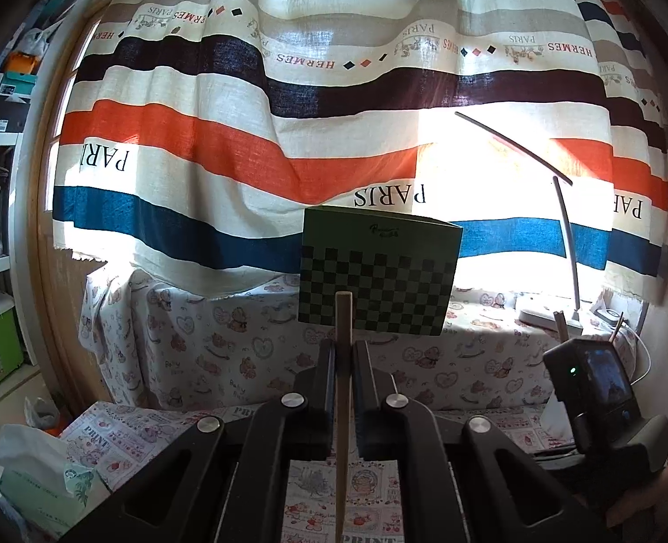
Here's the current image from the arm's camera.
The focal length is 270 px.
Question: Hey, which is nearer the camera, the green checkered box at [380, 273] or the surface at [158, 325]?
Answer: green checkered box at [380, 273]

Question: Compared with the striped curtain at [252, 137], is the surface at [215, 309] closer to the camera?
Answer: nope

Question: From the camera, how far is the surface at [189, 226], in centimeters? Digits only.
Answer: 33.1

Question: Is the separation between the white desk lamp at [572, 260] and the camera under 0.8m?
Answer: yep

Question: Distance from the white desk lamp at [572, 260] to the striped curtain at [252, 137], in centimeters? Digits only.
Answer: 49.8

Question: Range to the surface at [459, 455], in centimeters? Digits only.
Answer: 6.0

